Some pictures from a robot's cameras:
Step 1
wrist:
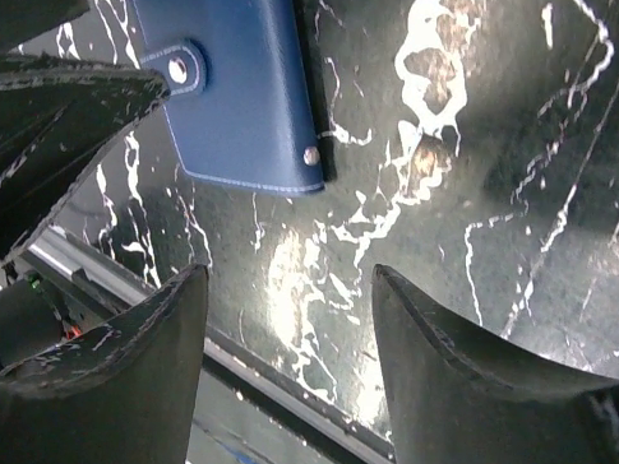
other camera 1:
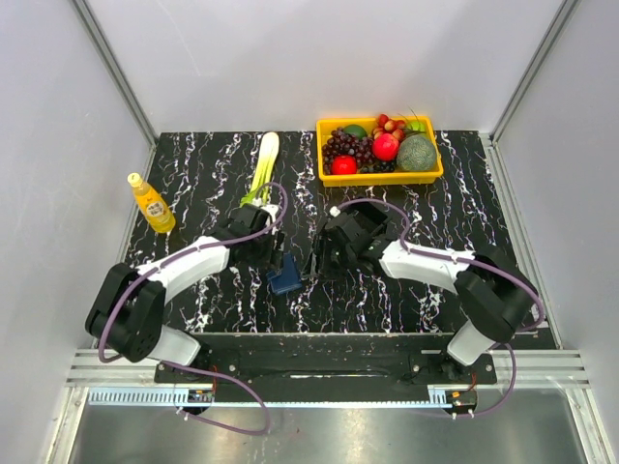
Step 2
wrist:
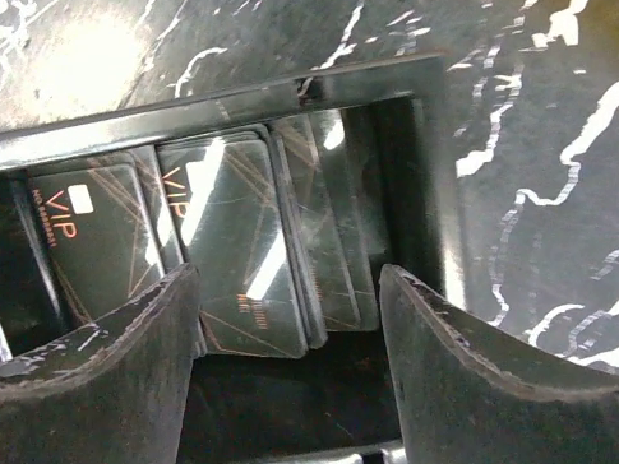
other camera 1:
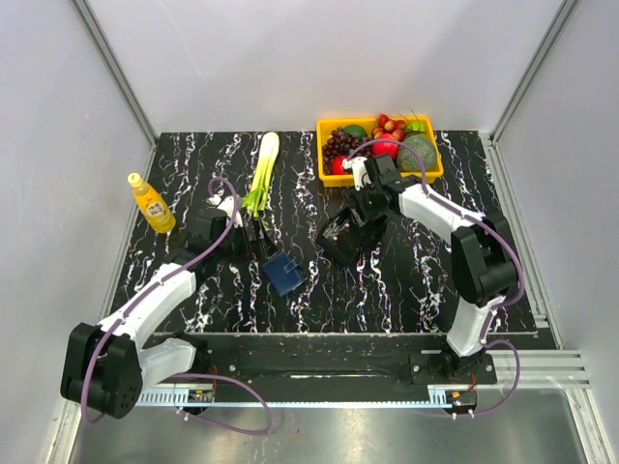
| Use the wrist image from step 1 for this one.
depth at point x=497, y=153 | 15.8 cm |
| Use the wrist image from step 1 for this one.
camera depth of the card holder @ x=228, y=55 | 18.4 cm |
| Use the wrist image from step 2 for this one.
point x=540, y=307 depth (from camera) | 22.8 cm |
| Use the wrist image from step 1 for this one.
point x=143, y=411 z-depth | 8.6 cm |
